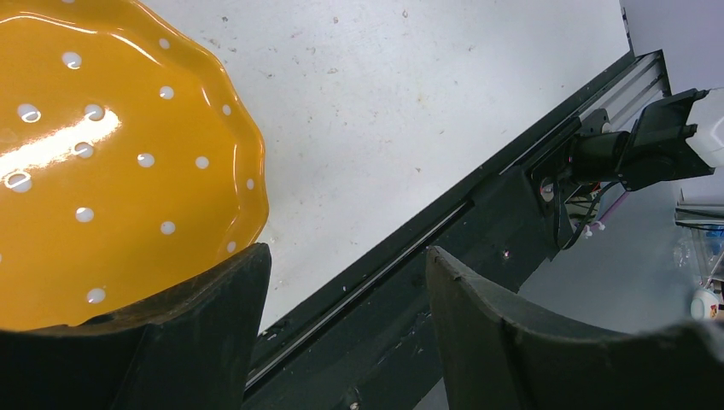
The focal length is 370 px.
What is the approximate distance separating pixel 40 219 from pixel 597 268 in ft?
2.07

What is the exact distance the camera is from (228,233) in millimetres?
233

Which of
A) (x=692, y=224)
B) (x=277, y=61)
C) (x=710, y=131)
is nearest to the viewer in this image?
(x=277, y=61)

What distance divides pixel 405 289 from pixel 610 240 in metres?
0.39

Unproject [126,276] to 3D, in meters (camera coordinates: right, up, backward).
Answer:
(-0.131, -0.037, -0.206)

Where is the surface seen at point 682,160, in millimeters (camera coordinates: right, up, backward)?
(326, 50, -369)

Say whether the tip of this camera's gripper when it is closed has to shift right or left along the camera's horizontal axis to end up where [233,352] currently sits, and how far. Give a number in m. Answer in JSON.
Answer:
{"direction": "left", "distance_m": 0.032}

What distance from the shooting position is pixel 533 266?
46.4 centimetres

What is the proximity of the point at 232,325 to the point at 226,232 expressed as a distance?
0.14 metres

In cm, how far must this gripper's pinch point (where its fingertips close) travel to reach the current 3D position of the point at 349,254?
18.6

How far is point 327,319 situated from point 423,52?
0.27 meters

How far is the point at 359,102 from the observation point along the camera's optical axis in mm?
333

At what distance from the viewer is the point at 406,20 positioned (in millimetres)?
355

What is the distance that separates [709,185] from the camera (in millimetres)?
653

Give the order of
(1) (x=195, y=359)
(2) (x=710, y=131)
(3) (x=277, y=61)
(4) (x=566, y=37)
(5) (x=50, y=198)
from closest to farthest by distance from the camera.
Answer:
(1) (x=195, y=359) < (5) (x=50, y=198) < (3) (x=277, y=61) < (2) (x=710, y=131) < (4) (x=566, y=37)

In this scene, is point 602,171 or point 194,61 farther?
point 602,171

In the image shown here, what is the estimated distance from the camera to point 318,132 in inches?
12.36

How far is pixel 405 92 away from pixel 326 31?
94 millimetres

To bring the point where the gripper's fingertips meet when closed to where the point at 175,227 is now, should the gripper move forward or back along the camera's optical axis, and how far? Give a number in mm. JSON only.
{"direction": "forward", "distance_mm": 69}

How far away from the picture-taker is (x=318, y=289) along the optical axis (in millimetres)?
321

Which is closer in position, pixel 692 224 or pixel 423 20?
pixel 423 20

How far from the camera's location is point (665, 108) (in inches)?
15.00

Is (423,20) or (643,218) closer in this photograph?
(423,20)

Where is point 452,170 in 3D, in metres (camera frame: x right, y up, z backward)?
(0.099, 0.042, -0.393)

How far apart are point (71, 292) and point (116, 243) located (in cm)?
3.2

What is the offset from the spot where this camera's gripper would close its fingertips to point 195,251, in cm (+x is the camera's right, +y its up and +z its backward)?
(-9.5, -0.9, -7.5)

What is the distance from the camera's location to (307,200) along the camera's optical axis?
1.022 feet
